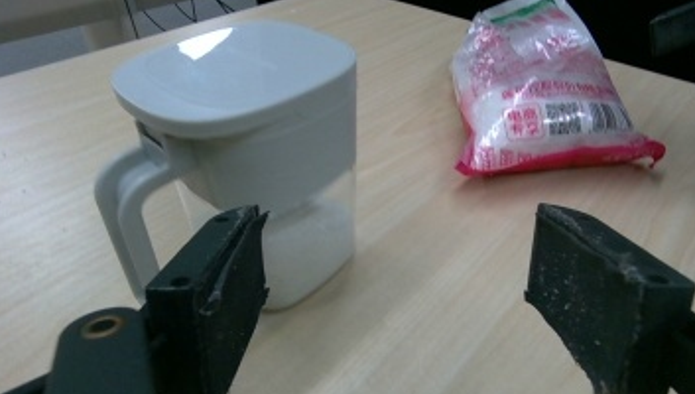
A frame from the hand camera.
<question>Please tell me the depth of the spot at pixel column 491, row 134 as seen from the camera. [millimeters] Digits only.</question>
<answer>278</answer>
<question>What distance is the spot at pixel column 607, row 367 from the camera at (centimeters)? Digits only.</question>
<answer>7.2</answer>
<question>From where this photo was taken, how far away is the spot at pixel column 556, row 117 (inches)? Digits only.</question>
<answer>10.7</answer>
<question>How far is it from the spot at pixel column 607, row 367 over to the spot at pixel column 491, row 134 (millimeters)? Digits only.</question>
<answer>223</answer>
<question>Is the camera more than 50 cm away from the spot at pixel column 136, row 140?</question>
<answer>no</answer>
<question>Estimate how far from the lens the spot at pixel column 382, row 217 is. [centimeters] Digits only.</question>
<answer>26.6</answer>
